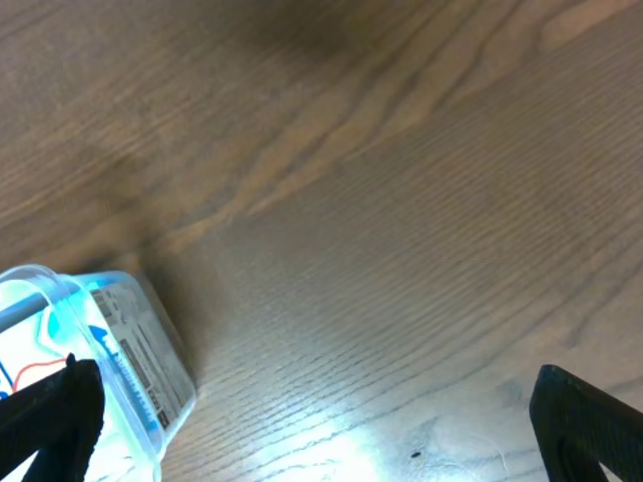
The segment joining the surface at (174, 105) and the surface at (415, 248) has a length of 19.2 cm.
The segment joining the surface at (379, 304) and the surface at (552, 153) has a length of 15.1 cm.
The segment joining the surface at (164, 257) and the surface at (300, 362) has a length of 11.9 cm.
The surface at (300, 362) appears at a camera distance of 29.8 cm.
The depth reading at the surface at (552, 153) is 28.5 cm.
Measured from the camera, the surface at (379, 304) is 29.4 cm away.
